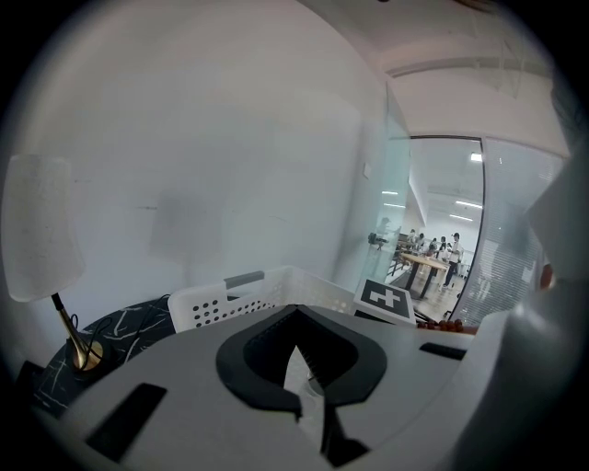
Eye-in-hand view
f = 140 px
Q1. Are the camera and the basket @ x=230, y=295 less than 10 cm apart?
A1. no

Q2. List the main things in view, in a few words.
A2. Lamp, perforated basket, black-and-white marker, glass door, table, people

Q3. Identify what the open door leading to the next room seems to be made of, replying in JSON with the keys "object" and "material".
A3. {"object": "door", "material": "glass"}

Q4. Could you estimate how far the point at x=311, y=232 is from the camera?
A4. roughly 67.7 cm

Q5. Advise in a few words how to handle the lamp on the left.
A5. Hold it by its stem, keeping it upright and minding the cord.

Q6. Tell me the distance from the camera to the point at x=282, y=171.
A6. roughly 51.2 cm

